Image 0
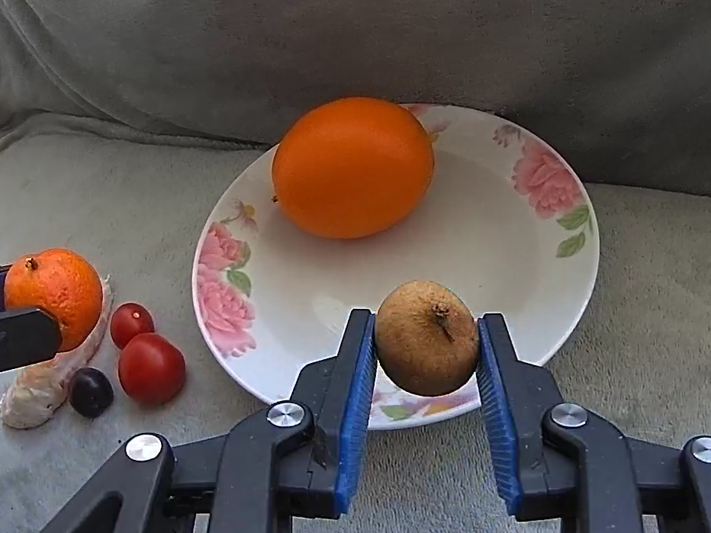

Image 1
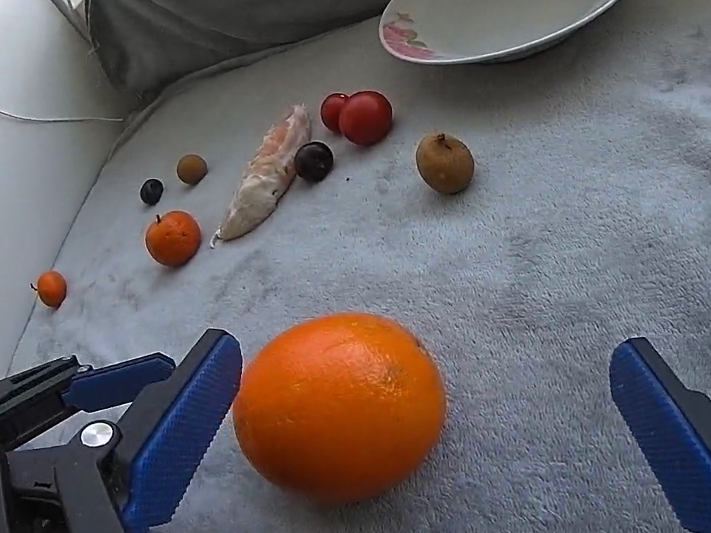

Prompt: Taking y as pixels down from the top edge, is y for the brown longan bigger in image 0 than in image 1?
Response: yes

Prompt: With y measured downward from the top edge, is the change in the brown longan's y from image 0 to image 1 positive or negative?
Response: negative

